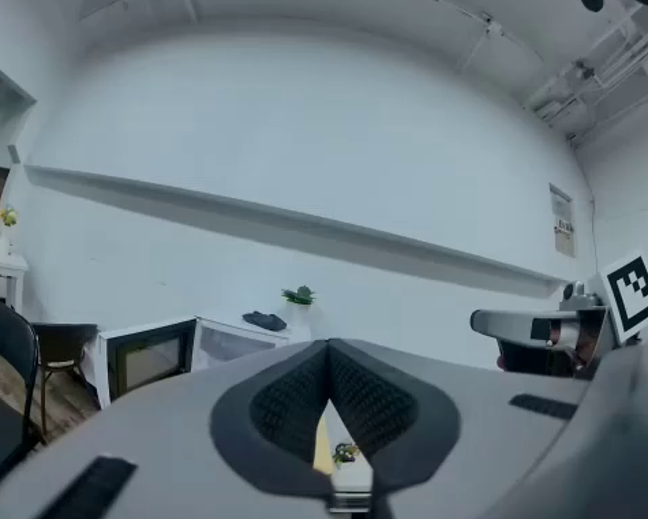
Operator: So how far away from us is the surface at (x=354, y=150) in this picture? Use a full sentence.
Robot: The camera is separated from the surface at (x=354, y=150) by 0.899 metres.
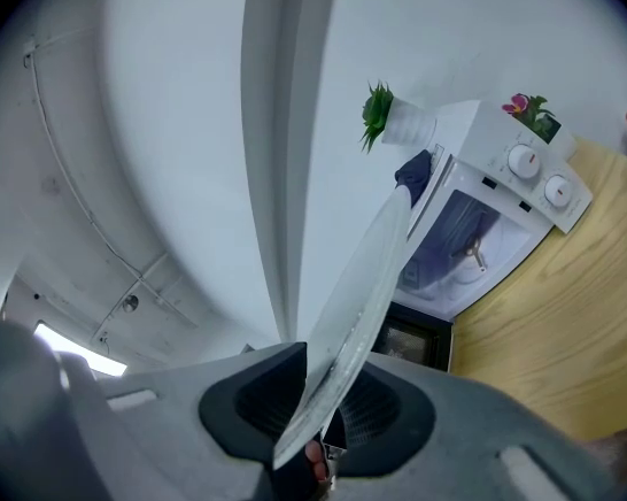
Operator: So how far away from us is the surface at (x=268, y=108) in this picture? Use a full sentence.
Robot: The camera is separated from the surface at (x=268, y=108) by 0.475 metres.
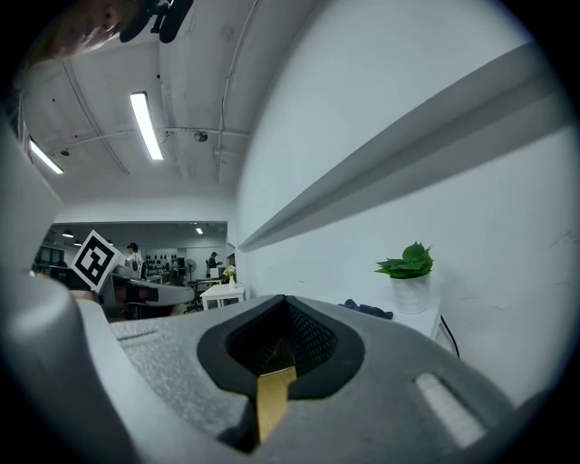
Operator: So how far away from us is the surface at (x=194, y=200) in this picture? Use a full sentence.
Robot: The camera is separated from the surface at (x=194, y=200) by 2.879 metres.
